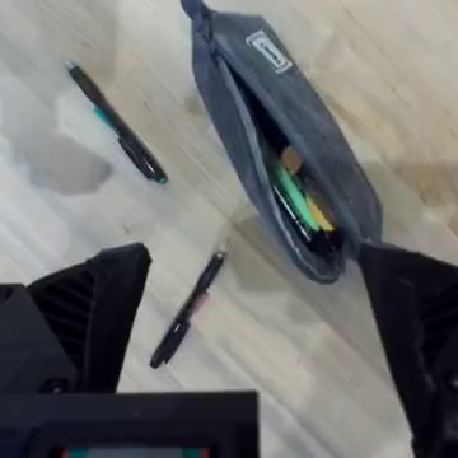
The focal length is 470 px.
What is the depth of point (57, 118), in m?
0.43
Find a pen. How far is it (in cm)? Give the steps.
Position in the image: (134, 146)
Opposite edges: (67, 62), (163, 184)
Size in the image = √((163 − 67)² + (184 − 62)²) = 155 px
Physical size ≈ 14.0 cm
Depth = focal length × physical size / size in the image = 470 × 14.0 / 155 = 42.5 cm
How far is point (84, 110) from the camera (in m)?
0.43
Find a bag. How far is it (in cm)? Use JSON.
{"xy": [269, 113], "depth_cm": 34.1}
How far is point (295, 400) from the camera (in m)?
0.44
